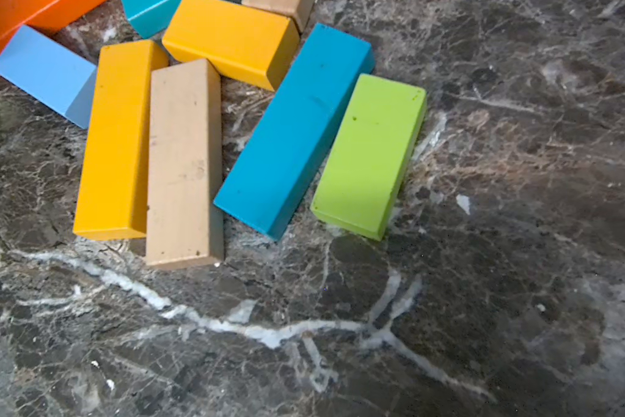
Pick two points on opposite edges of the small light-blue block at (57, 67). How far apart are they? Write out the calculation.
Actual size ≈ 2.9 cm
Endpoints: (37, 100), (69, 50)
Size in pixels = √((69 − 37)² + (100 − 50)²) = 59 px
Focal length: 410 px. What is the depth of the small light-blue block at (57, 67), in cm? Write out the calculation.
Depth = focal length × actual size ÷ size in pixels = 410 × 2.9 ÷ 59 = 20.2 cm
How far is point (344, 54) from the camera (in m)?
0.18
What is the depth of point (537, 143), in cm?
17.1
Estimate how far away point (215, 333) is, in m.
0.18
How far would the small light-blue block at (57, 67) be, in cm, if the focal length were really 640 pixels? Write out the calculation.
Depth = focal length × actual size ÷ size in pixels = 640 × 2.9 ÷ 59 = 31.5 cm
